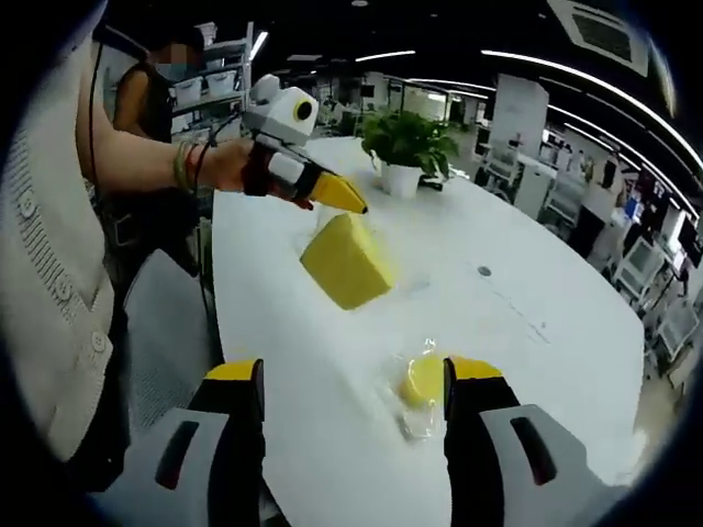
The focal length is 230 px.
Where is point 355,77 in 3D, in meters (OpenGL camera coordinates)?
(0.065, 4.778, -4.684)

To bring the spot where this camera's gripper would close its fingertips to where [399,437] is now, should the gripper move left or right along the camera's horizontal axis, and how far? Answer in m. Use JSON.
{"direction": "right", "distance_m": 0.053}

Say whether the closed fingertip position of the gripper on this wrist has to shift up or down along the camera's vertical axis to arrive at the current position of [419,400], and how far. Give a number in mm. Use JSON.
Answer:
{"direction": "down", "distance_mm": 140}

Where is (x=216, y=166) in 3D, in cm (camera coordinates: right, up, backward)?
(-16.2, 11.2, -22.6)

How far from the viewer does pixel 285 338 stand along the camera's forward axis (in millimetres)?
372

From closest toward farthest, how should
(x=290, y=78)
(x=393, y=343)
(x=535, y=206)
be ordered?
1. (x=393, y=343)
2. (x=535, y=206)
3. (x=290, y=78)

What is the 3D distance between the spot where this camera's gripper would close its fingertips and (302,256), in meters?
0.148

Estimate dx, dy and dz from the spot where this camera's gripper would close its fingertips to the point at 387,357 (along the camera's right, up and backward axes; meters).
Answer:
(0.045, -0.104, -0.227)

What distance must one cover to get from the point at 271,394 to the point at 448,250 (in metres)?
0.533

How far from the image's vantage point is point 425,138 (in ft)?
2.161

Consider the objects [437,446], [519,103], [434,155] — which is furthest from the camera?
[519,103]

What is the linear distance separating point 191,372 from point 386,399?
29.8cm

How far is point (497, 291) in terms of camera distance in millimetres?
472

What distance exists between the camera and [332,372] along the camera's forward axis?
0.330 meters

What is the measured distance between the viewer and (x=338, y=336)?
0.383 metres

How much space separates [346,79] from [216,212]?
6069 millimetres

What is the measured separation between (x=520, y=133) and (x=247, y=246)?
18.072ft

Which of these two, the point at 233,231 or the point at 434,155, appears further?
the point at 434,155

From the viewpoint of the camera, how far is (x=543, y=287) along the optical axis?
48.3 centimetres

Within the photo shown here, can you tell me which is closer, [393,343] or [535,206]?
[393,343]

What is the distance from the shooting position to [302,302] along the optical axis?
1.438 ft

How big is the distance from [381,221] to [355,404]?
52.3 centimetres

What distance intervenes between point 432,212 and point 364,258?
24.47 inches

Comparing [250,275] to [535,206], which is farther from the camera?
[535,206]

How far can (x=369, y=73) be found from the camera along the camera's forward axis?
4567 millimetres

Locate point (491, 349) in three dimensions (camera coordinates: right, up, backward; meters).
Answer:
(0.260, -0.168, -0.356)

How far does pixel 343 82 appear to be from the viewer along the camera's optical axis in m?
4.777
